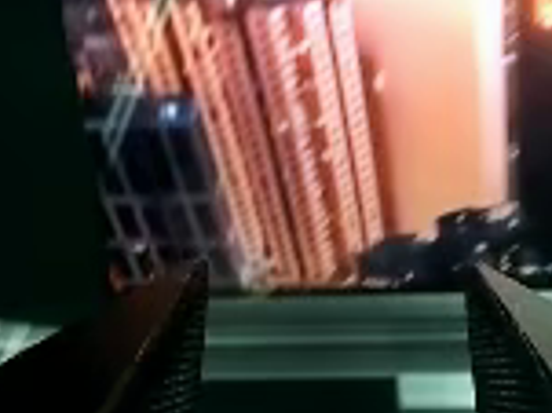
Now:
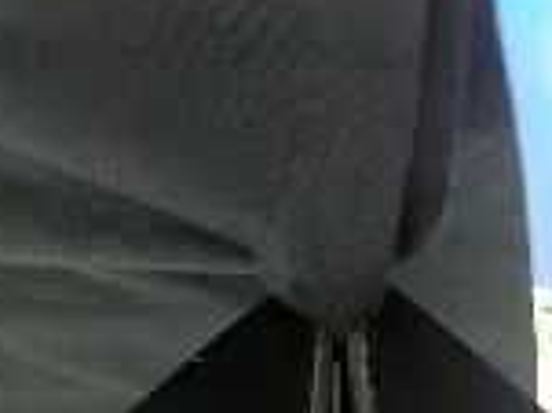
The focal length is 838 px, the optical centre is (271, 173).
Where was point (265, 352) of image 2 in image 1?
on the gripper
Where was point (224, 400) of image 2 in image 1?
on the gripper
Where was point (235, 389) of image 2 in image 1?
on the gripper
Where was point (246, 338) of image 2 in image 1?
on the gripper
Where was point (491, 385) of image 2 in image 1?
on the gripper
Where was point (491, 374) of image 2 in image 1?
on the gripper
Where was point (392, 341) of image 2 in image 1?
on the gripper
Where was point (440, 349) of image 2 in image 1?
on the gripper
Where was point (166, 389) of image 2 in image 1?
on the gripper
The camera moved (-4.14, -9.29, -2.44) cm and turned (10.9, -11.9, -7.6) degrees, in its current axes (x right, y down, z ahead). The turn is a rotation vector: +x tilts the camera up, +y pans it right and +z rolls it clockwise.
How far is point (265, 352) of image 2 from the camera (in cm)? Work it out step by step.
Same point in image 1: it moves with the camera, so can't triangulate
Estimated depth ≈ 12.5 cm
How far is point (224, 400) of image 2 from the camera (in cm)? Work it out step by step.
Same point in image 1: it moves with the camera, so can't triangulate
Estimated depth ≈ 11.0 cm
